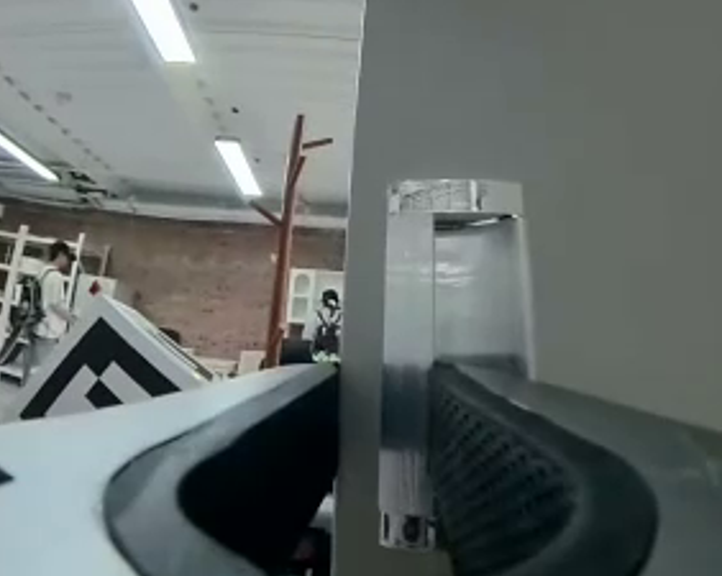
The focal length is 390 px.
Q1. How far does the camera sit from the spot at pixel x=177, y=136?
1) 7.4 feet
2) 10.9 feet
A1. 2

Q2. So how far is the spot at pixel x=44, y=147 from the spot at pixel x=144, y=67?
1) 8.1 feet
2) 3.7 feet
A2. 1

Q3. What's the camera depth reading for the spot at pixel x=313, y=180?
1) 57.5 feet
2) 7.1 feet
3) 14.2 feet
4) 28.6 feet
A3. 3

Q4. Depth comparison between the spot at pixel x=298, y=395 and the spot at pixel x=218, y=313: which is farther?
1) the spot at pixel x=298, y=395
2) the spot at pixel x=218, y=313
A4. 2

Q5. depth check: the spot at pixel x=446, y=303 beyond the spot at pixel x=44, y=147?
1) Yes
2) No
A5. 2

